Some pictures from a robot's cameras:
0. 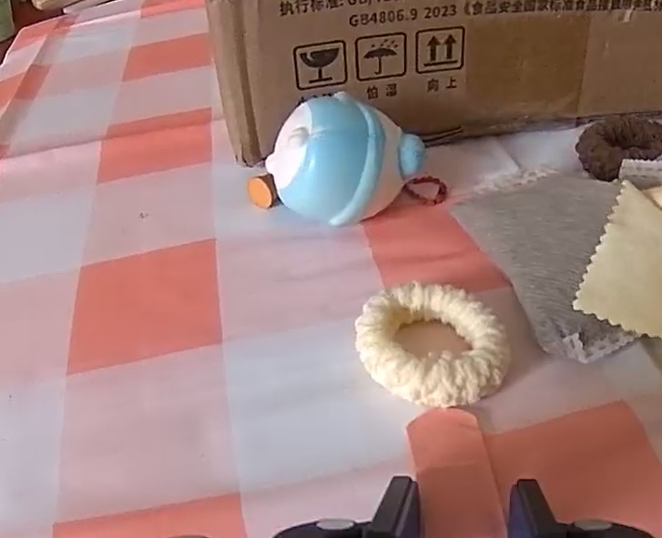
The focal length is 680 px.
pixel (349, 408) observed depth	19.2 cm
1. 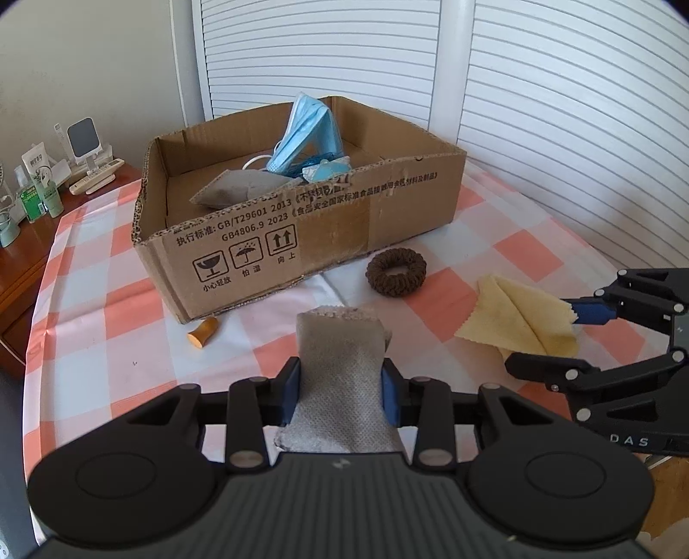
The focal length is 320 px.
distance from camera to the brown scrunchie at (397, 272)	24.5 cm
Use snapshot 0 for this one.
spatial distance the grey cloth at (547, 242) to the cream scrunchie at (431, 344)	5.3 cm
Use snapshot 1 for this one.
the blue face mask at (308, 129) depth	28.2 cm
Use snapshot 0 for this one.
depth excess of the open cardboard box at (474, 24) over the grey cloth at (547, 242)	4.7 cm
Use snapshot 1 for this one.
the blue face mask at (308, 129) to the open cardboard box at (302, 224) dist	13.7 cm
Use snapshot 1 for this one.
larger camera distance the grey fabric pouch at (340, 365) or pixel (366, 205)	pixel (366, 205)
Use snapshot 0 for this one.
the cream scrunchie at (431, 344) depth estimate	19.9 cm
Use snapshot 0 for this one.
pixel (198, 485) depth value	17.7 cm
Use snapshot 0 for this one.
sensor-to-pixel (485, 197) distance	24.7 cm
